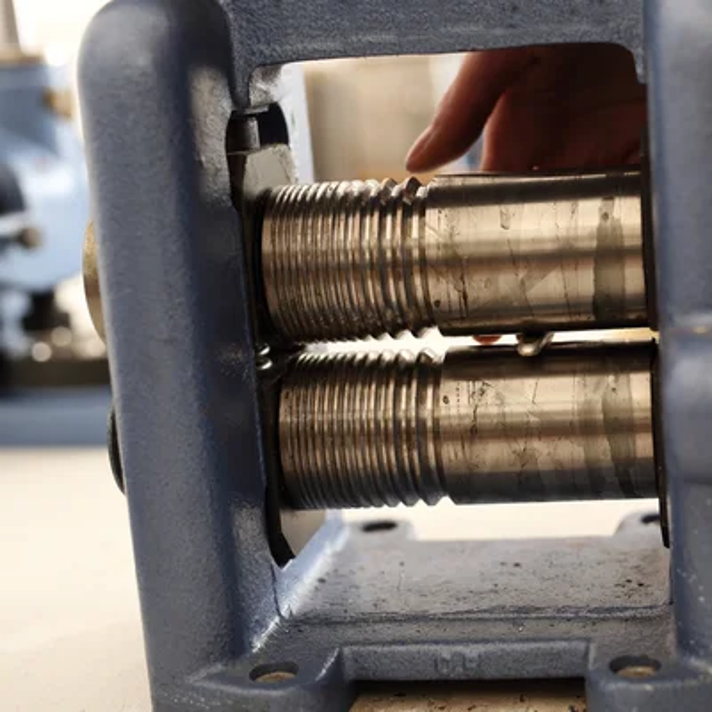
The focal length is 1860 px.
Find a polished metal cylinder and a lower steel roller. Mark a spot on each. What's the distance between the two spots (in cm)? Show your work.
Polished metal cylinder: at (456, 257), depth ≈ 58.8 cm
Lower steel roller: at (467, 426), depth ≈ 60.1 cm
Offset in the image plane ≈ 5.4 cm
Depth offset = 60.1 - 58.8 = 1.3 cm
Total distance = √(offset in the image plane² + depth offset²) = √(5.4² + 1.3²) = 5.6 cm
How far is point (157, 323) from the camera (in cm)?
56.2
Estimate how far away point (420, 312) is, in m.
0.602
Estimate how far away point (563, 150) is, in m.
0.732
